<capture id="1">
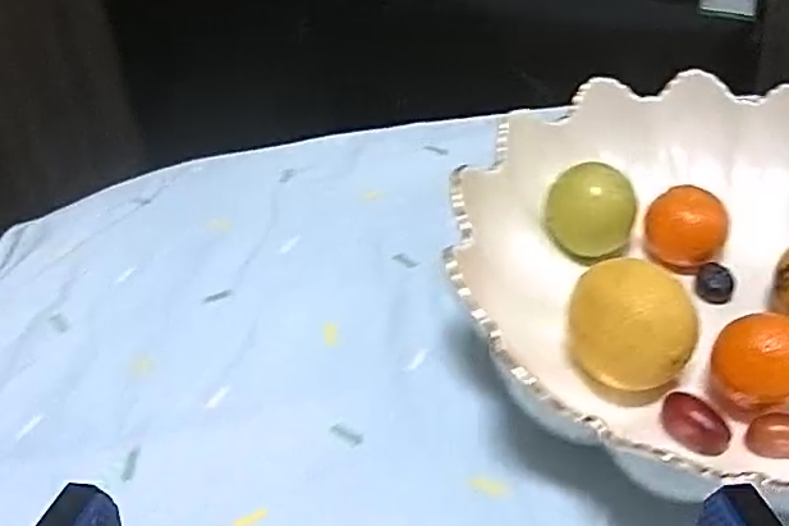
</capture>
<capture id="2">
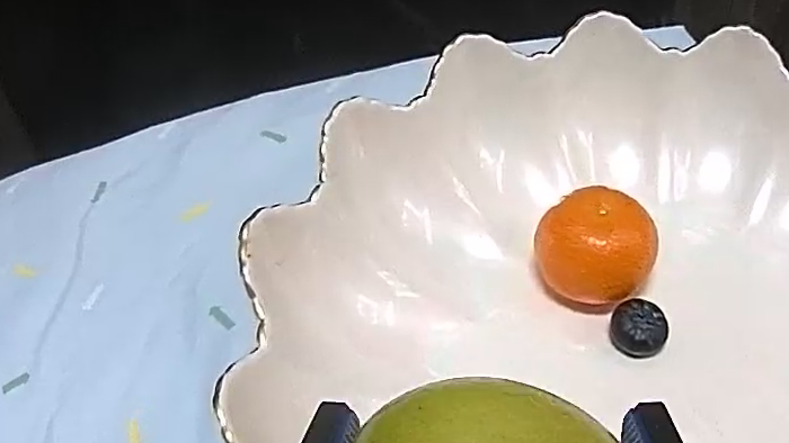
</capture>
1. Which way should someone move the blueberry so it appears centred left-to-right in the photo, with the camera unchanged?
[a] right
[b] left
b
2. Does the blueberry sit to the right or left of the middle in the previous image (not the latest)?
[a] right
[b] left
a
